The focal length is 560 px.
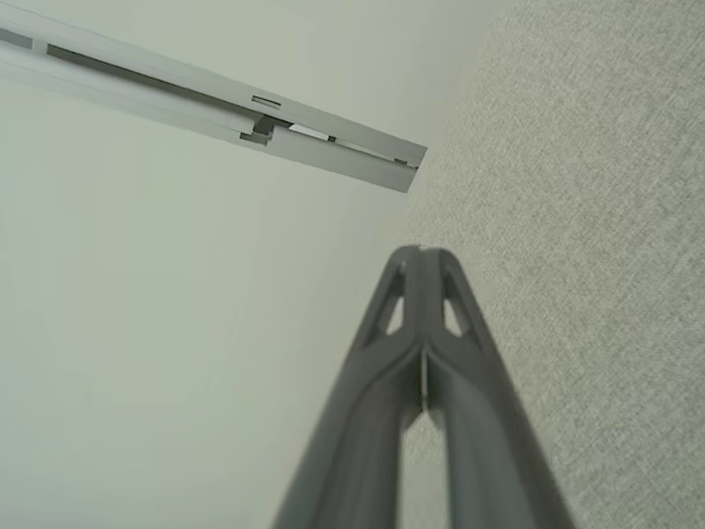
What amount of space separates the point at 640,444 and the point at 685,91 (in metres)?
0.115

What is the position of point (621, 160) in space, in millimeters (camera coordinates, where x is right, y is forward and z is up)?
(100, 198, 39)

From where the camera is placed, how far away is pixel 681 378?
0.515 ft

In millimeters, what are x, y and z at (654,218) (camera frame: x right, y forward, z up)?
(100, 177, 15)

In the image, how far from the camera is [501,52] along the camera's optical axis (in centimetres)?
33.3

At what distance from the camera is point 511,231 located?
264 mm

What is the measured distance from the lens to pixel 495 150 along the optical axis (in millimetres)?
306

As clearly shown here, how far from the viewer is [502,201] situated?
28.1cm

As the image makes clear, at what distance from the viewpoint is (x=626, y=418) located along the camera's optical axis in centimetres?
17.4

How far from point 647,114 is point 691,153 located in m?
0.030

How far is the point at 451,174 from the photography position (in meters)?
0.365

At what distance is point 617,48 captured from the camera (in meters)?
0.214

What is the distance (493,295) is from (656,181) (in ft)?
0.343

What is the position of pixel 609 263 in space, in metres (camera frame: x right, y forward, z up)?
(0.092, 0.194, 0.000)

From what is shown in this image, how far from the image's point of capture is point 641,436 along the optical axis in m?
0.167

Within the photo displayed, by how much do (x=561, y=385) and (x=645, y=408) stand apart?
41 mm
